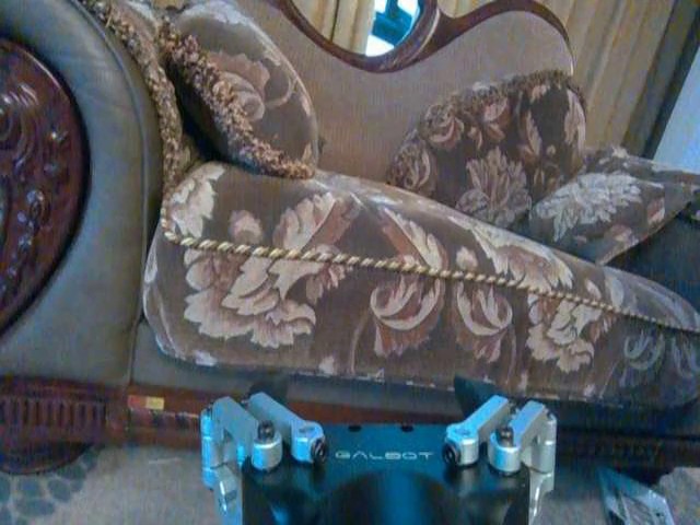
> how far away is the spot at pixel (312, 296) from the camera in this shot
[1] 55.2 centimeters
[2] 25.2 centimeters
1
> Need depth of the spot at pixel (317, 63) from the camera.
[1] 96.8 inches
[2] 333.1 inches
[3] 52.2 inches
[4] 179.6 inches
3
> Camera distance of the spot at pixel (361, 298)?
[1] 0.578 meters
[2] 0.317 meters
1
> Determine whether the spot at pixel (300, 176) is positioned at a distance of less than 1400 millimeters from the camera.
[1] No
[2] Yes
2
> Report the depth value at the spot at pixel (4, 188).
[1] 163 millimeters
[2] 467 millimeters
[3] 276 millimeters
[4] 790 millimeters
2
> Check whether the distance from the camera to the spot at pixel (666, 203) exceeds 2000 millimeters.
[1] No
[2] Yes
1
